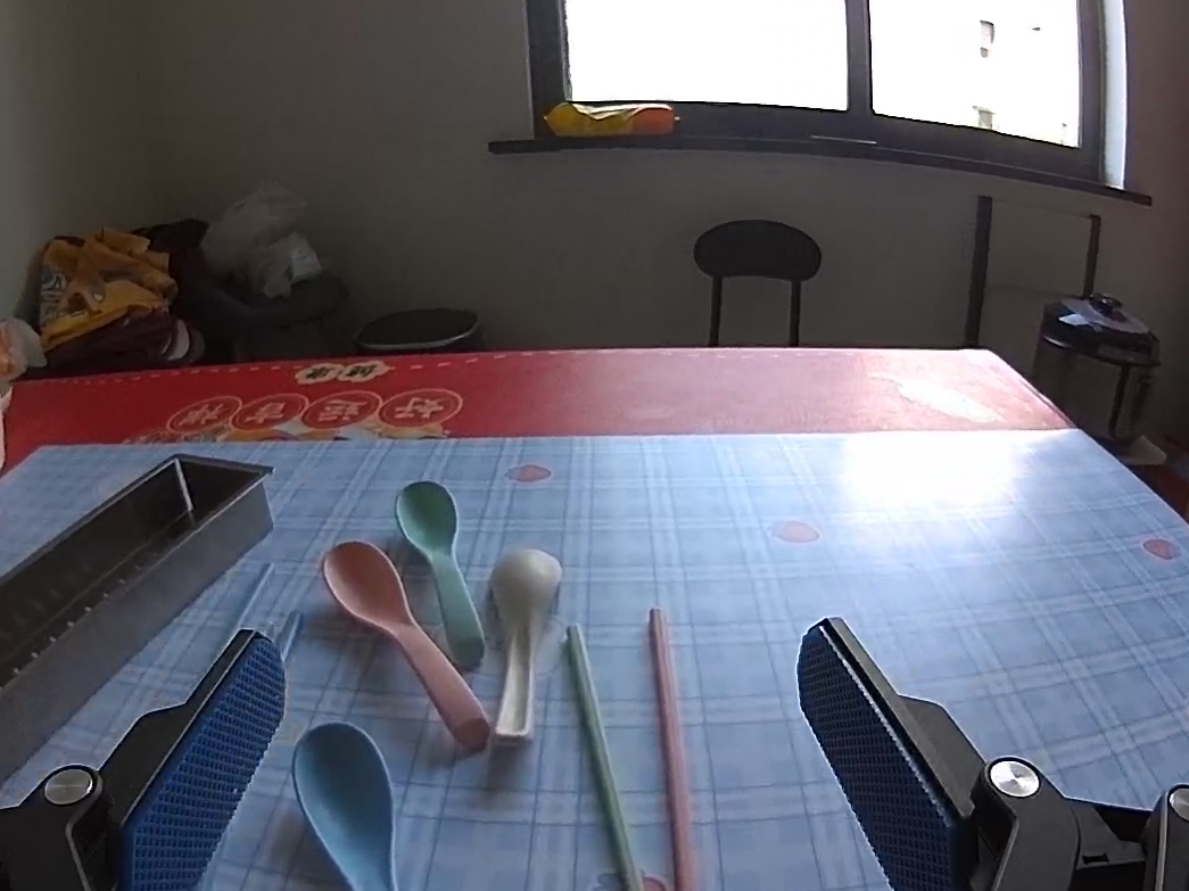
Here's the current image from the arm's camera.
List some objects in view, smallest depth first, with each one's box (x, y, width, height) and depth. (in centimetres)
white spoon: [490, 548, 72, 194], 34.3 cm
pink spoon: [321, 542, 171, 210], 35.4 cm
green spoon: [396, 481, 89, 189], 41.3 cm
black chair: [693, 220, 128, 127], 123.3 cm
black chair: [356, 308, 126, 47], 129.4 cm

